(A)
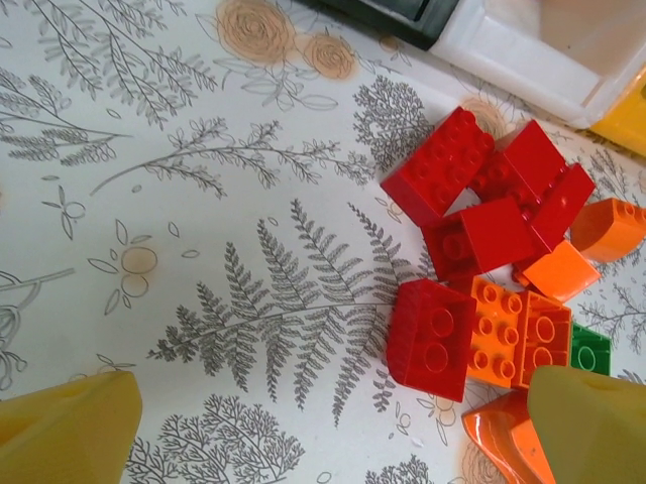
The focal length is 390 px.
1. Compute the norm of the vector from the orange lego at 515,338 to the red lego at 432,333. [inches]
1.9 inches
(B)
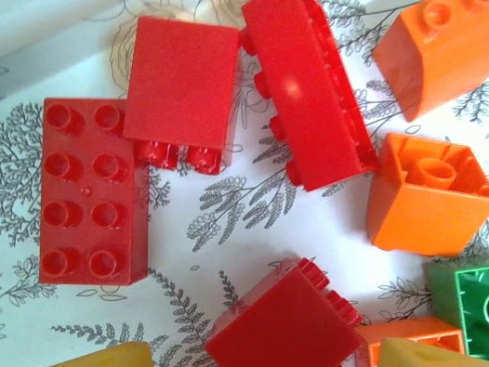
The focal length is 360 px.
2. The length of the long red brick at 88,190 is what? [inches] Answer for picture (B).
2.5 inches
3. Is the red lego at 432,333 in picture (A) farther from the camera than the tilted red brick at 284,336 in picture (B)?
Yep
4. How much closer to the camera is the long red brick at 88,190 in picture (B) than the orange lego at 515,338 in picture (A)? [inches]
2.8 inches
